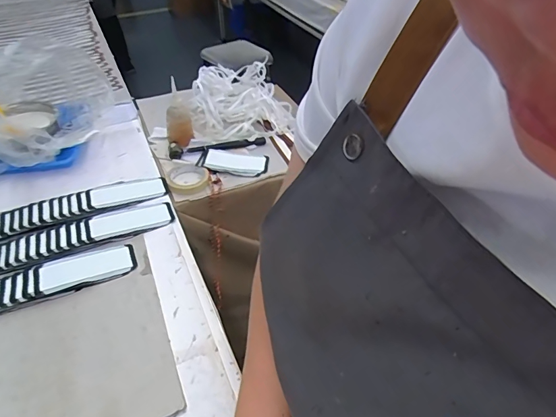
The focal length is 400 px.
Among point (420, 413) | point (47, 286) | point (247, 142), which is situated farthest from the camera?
point (247, 142)

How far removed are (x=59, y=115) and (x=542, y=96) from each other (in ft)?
3.674

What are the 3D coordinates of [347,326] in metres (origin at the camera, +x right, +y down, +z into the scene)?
(0.042, 0.071, 0.242)

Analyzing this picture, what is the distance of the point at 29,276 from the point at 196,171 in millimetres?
406

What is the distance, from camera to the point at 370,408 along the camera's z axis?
0.223 meters

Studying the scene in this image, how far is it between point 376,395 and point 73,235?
0.696 m

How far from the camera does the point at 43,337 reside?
624 mm

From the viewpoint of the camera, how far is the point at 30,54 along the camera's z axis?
967 millimetres

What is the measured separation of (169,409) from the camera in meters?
0.535

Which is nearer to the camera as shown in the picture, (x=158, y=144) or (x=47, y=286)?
(x=47, y=286)

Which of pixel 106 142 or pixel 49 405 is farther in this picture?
pixel 106 142

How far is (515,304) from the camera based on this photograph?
0.156 metres

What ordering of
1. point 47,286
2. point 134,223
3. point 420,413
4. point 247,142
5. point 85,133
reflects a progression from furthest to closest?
point 247,142 → point 85,133 → point 134,223 → point 47,286 → point 420,413

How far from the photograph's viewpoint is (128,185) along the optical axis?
0.880 m

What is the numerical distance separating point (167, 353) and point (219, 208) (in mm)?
385

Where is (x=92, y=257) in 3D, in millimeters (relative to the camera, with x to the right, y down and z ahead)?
(-337, 89, 730)

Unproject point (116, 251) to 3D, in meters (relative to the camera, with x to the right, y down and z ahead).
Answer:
(-0.299, 0.079, 0.746)

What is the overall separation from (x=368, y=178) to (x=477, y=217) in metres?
0.059

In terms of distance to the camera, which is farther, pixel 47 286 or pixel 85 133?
pixel 85 133

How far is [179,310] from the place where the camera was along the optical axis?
65.4 centimetres

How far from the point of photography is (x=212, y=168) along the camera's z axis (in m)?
0.950

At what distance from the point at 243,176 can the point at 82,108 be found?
48.7 centimetres

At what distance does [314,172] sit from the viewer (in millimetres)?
263
